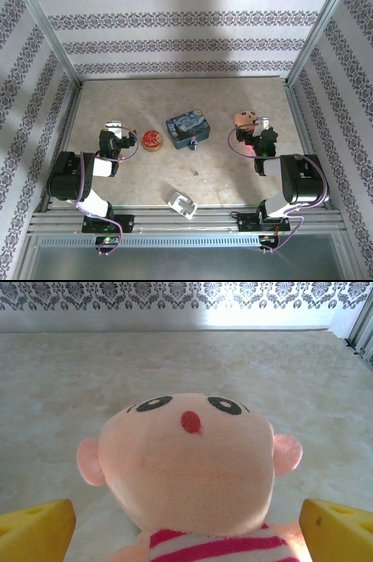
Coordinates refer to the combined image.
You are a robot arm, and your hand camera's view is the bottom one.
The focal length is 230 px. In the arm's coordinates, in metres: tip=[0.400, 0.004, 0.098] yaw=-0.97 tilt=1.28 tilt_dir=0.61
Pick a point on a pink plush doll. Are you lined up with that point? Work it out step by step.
Pink plush doll: pixel (186, 469)
Where the gripper would land if lowered straight down: (189, 528)
Error right in the picture ~ -0.001 m
Error up in the picture ~ 0.022 m
Picture right, in the arm's axes = (cos(yaw), sin(yaw)) = (cos(-0.97), sin(-0.97)) = (0.565, -0.825)
Picture up, in the arm's axes = (-sin(yaw), cos(yaw)) = (0.825, 0.565)
Move = error right * picture right + error up * picture up = -0.001 * (0.565, -0.825) + 0.022 * (0.825, 0.565) = (0.018, 0.013) m
Target = tip + move = (0.400, 0.004) + (0.018, 0.013) = (0.418, 0.017) m
Distance to move = sqrt(0.018**2 + 0.013**2) = 0.022 m
Lined up (within 0.02 m)? 0.022 >= 0.02, so no
